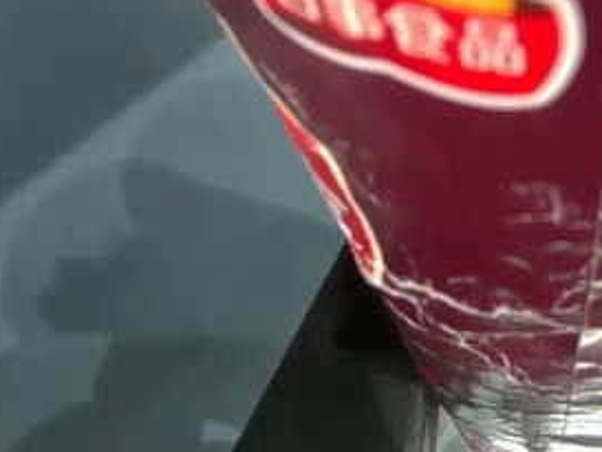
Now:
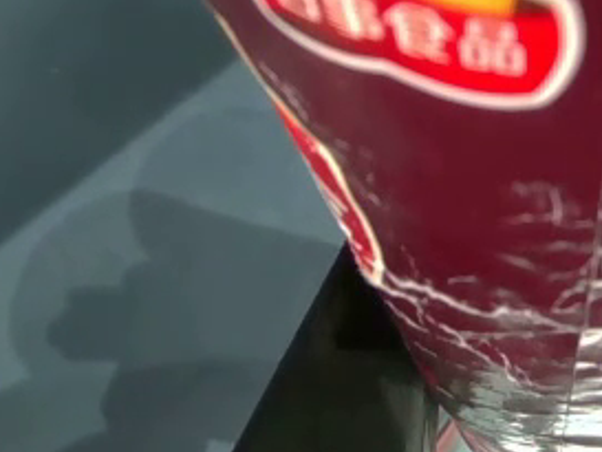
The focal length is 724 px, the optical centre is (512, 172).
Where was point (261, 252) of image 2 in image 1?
[255, 225]
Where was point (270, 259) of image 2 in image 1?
[264, 232]
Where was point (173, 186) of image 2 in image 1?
[168, 156]
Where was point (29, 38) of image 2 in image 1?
[24, 2]
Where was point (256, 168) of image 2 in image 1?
[252, 141]
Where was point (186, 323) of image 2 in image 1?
[179, 294]
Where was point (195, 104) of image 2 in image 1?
[191, 74]
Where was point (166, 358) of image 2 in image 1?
[158, 329]
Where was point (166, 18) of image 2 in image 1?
out of view
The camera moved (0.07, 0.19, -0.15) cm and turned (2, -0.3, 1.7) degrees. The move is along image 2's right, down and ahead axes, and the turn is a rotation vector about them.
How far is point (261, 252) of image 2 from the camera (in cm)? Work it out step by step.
Same point in image 1: (255, 225)
Lens distortion: small
With the camera's turn undone = (255, 225) rotated by (-2, 0.3, -1.7) degrees = (260, 258)
Parallax in y = 258 − 252 = 6 px, too small to triangulate
Depth by eye ≈ 26.4 cm
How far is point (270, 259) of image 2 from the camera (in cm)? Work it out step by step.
Same point in image 1: (264, 232)
Lens distortion: small
With the camera's turn undone = (264, 232) rotated by (-2, 0.3, -1.7) degrees = (270, 265)
Parallax in y = 265 − 259 = 6 px, too small to triangulate
Depth by eye ≈ 26.4 cm
